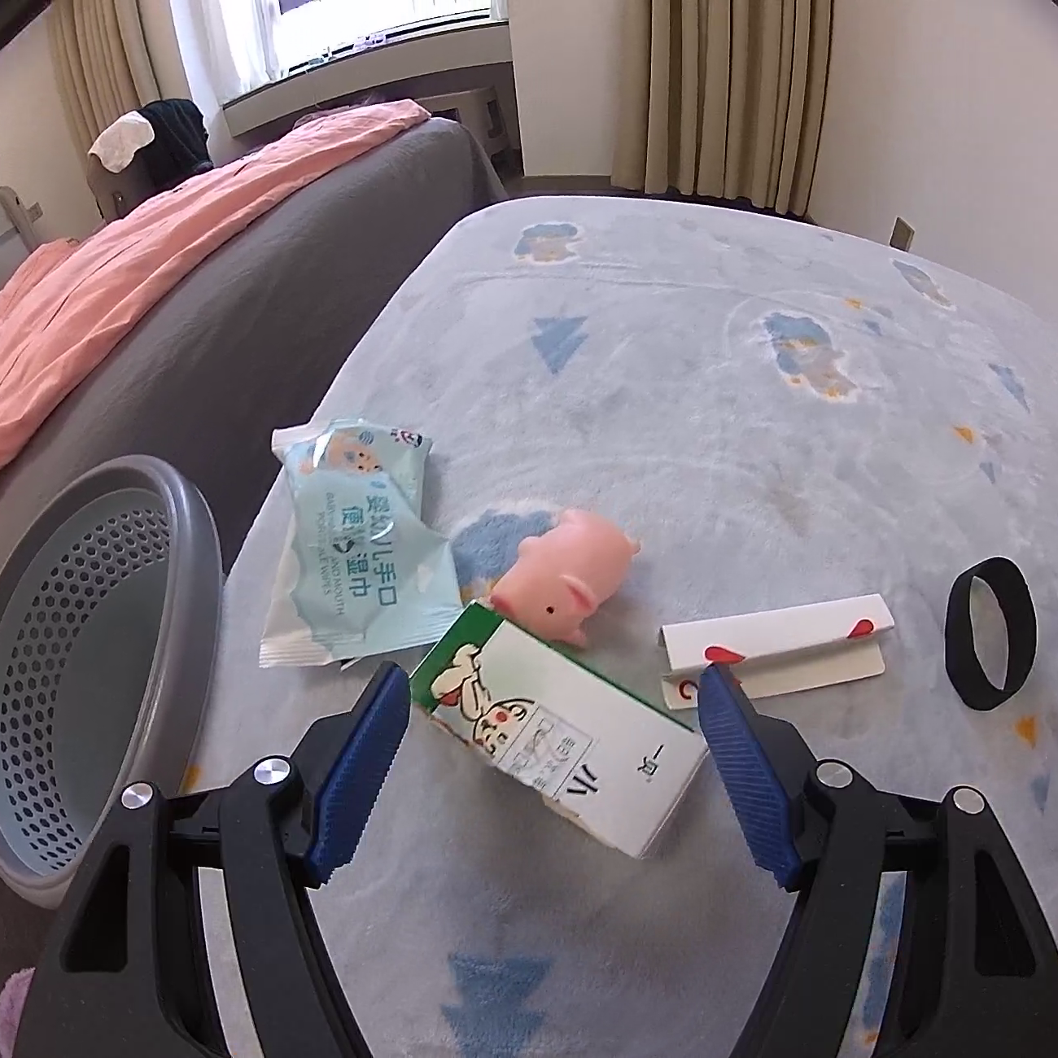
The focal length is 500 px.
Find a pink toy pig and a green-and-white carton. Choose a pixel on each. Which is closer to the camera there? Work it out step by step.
Pink toy pig: at (566, 570), depth ≈ 14.7 cm
Green-and-white carton: at (612, 762), depth ≈ 12.0 cm
Compare the depths: 12.0 < 14.7
Answer: green-and-white carton
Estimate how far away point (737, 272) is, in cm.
30.1
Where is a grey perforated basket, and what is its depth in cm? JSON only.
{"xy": [137, 681], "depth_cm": 30.6}
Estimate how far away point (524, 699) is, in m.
0.130
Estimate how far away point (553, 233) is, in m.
0.343
